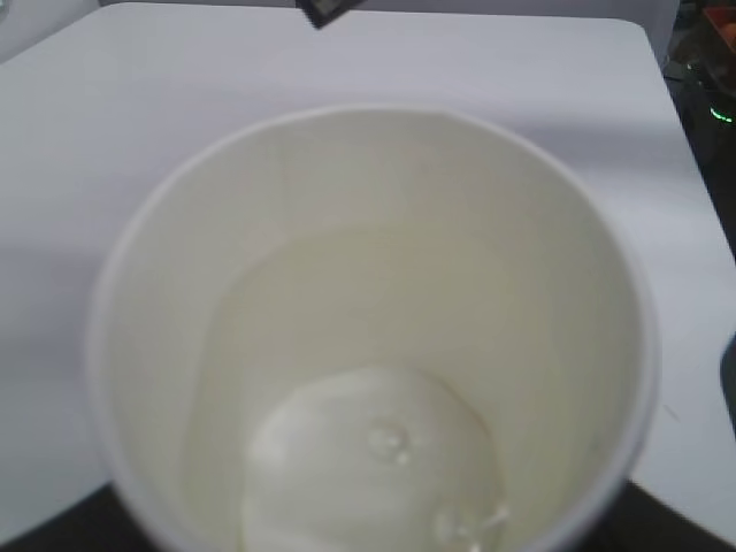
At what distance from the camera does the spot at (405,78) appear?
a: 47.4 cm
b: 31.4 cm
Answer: a
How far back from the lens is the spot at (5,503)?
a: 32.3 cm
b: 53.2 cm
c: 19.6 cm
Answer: c
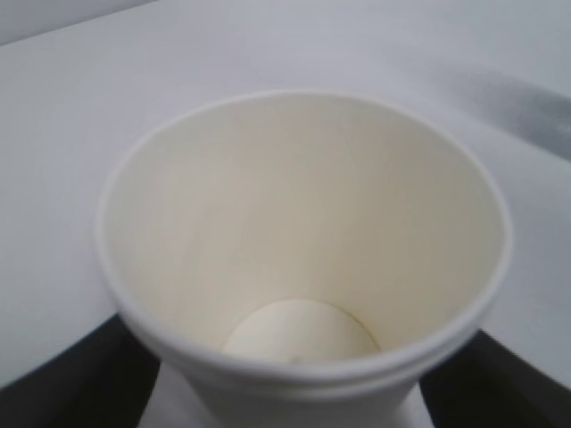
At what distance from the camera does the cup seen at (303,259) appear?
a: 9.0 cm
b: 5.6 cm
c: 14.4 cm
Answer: c
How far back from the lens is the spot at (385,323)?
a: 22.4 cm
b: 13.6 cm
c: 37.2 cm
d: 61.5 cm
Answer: b
